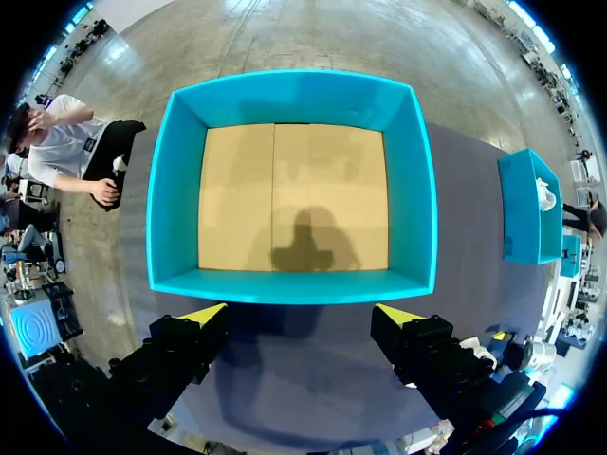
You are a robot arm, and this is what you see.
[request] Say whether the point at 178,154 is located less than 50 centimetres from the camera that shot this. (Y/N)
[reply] Y
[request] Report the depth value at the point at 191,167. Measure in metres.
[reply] 0.305 metres
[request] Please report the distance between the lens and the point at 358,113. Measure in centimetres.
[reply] 29.8 centimetres
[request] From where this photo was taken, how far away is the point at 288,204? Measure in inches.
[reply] 13.5 inches
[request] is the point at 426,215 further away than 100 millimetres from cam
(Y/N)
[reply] Y
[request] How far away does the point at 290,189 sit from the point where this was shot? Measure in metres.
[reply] 0.343 metres
